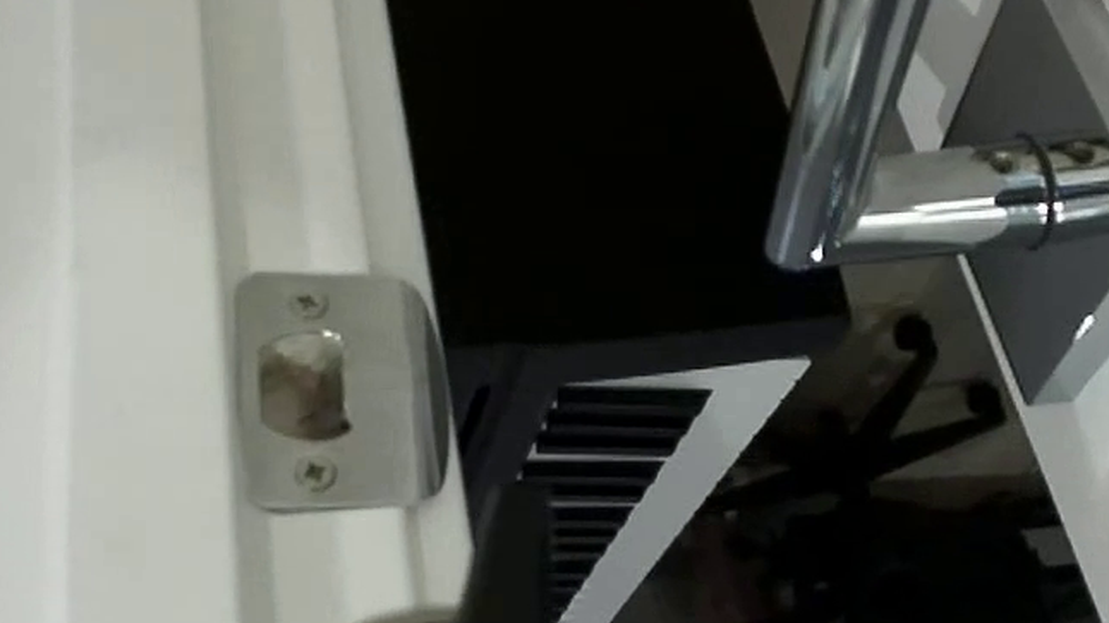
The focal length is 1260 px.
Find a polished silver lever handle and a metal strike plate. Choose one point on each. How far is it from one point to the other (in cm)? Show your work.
Polished silver lever handle: pixel (866, 205), depth ≈ 24.5 cm
Metal strike plate: pixel (339, 347), depth ≈ 24.6 cm
Gap across the image ≈ 10.6 cm
Depth gap = 24.6 − 24.5 = 0.1 cm
Total distance = √(gap across the image² + depth gap²) = √(10.6² + 0.1²) = 10.6 cm
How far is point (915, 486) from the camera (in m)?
2.183
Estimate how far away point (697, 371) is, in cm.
69.9
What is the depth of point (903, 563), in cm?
196.2
